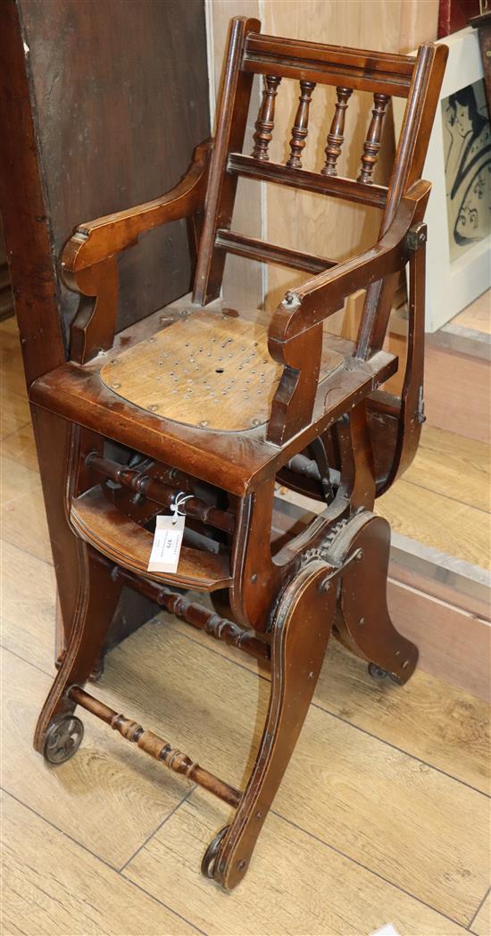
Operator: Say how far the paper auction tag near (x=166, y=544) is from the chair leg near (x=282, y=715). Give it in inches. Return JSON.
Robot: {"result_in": 9.1}
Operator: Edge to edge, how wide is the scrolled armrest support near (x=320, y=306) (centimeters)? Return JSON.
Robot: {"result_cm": 4.6}
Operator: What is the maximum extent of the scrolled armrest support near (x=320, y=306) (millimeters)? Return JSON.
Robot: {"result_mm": 295}
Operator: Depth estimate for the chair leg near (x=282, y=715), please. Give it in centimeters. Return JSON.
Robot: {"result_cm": 159.2}
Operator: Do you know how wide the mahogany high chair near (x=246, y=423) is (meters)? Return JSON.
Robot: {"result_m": 0.415}
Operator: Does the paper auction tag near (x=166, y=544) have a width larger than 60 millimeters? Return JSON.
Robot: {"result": false}
